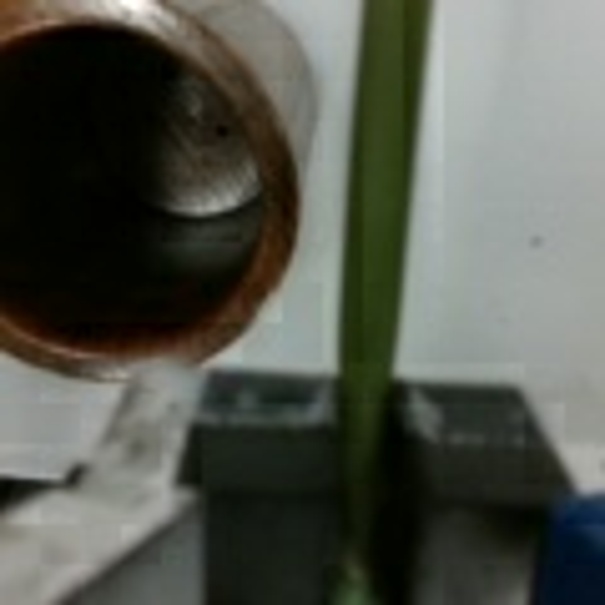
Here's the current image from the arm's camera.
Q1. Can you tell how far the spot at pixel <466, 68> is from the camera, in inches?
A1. Relative to the camera, the spot at pixel <466, 68> sits at a depth of 11.7 in.

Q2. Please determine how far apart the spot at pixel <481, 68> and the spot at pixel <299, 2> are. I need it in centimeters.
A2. The actual distance between the spot at pixel <481, 68> and the spot at pixel <299, 2> is close to 7.4 cm.

